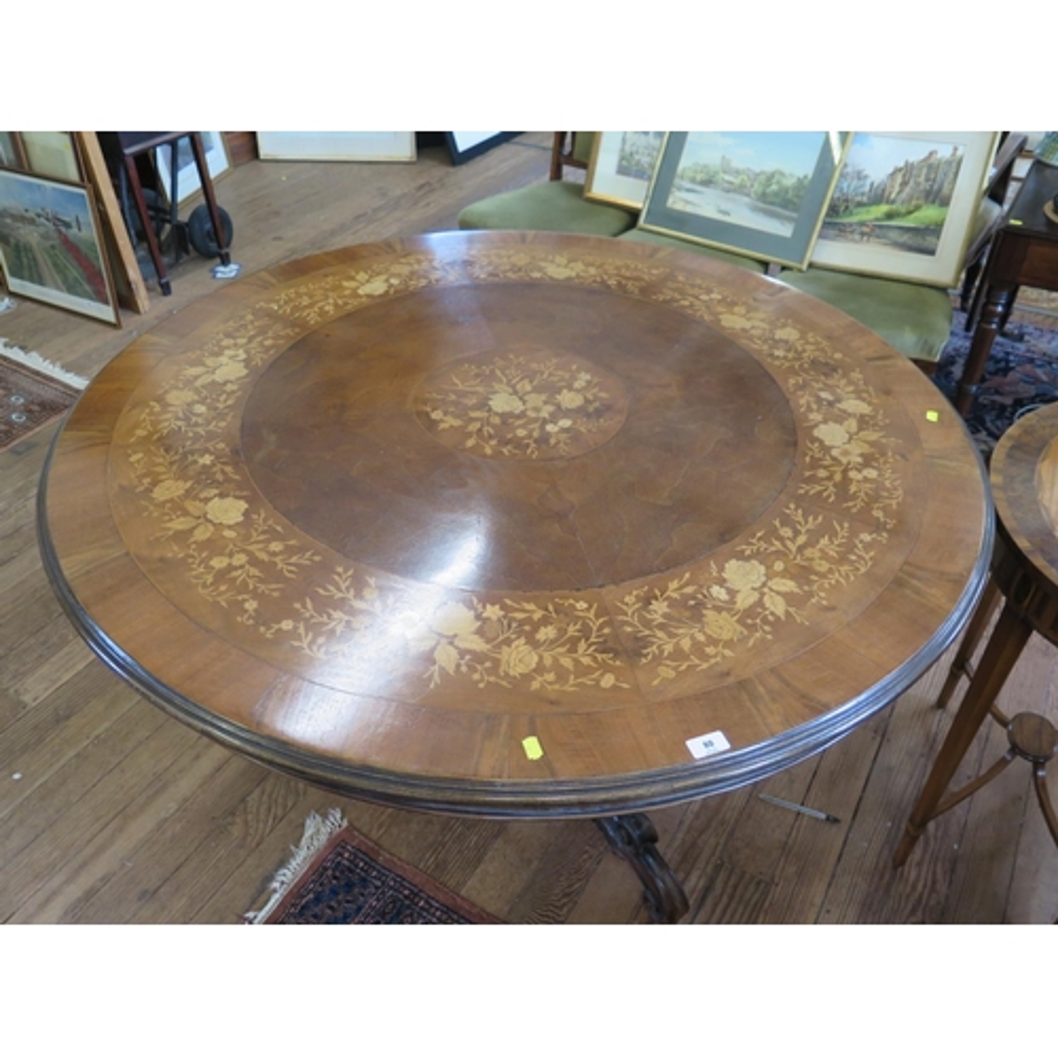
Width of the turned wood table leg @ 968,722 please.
4 cm
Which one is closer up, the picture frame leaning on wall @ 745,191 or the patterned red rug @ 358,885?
the patterned red rug
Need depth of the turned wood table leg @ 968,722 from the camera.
220 cm
